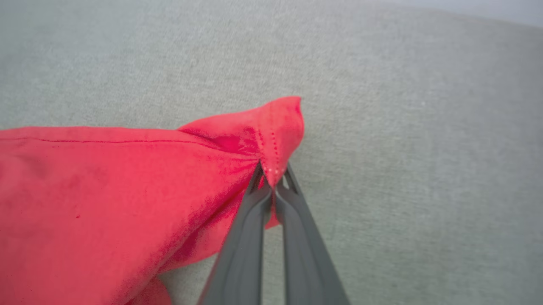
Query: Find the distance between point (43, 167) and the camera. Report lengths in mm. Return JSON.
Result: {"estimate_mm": 169}
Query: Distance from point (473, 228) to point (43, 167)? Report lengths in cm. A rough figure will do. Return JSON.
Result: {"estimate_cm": 34}
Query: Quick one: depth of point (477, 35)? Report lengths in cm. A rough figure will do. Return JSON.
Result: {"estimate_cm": 20}
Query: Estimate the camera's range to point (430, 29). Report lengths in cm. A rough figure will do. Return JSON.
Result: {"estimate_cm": 20}
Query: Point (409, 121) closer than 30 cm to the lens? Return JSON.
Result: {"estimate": true}
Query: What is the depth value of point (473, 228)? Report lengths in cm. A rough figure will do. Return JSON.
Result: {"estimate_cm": 14}
